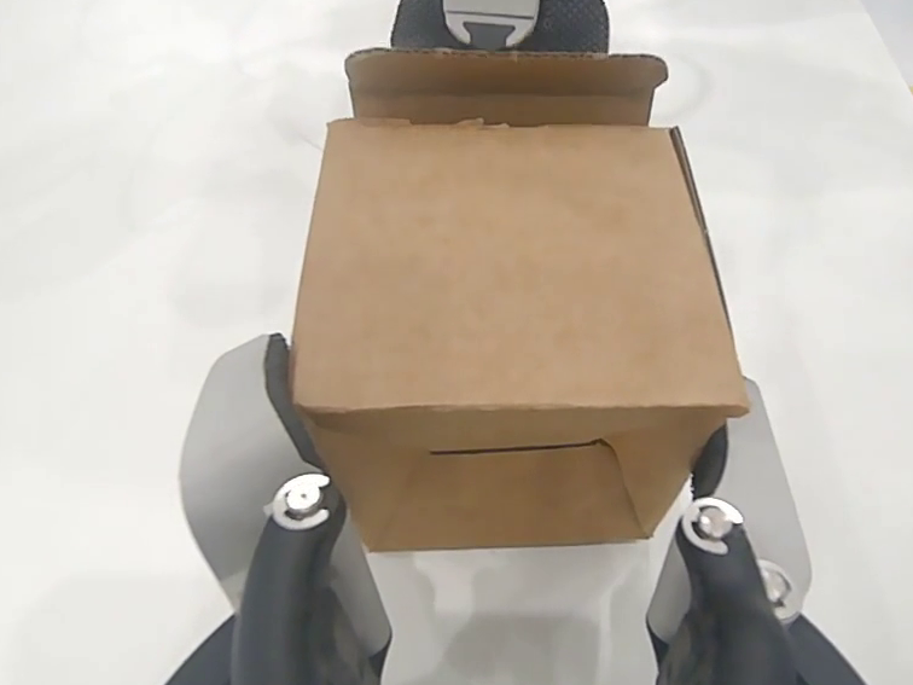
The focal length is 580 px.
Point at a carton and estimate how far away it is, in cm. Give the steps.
Position in the image: (511, 284)
Opposite edges: (292, 335), (732, 335)
Apparent span = 732 − 292 = 440 px
True span ≈ 7.9 cm
Depth = focal length × true span / apparent span = 580 × 7.9 / 440 = 10.4 cm
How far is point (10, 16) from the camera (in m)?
0.291
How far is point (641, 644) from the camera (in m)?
0.154
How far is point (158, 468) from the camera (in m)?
0.169
